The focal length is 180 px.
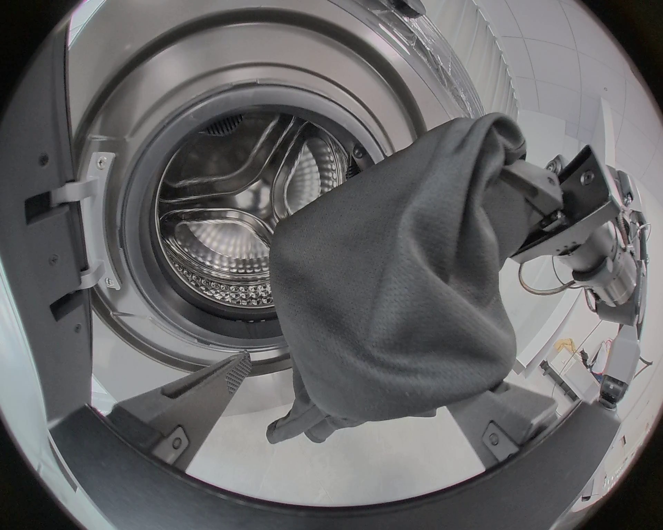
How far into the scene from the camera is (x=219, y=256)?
0.445m

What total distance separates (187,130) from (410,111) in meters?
0.241

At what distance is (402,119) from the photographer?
17.9cm

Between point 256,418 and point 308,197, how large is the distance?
0.632 meters

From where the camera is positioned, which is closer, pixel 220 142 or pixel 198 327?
pixel 198 327

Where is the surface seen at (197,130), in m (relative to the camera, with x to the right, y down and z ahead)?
(-0.108, -0.109, 0.102)

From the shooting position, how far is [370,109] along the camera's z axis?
157 mm

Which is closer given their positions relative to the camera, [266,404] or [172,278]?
[172,278]

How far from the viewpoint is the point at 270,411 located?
1.318 feet

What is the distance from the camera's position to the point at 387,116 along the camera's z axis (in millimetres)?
171

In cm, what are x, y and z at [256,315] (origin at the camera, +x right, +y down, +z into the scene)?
(-13.1, 8.8, 29.5)

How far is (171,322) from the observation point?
171mm

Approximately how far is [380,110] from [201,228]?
456 millimetres

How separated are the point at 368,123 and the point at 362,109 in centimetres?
1.6

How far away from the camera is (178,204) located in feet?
1.088

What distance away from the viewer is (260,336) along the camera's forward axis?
25.8 centimetres

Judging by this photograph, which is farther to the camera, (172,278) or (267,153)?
(267,153)

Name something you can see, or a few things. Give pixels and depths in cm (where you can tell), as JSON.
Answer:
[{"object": "steel drum", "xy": [228, 228], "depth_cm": 42.7}, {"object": "garment", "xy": [393, 290]}]
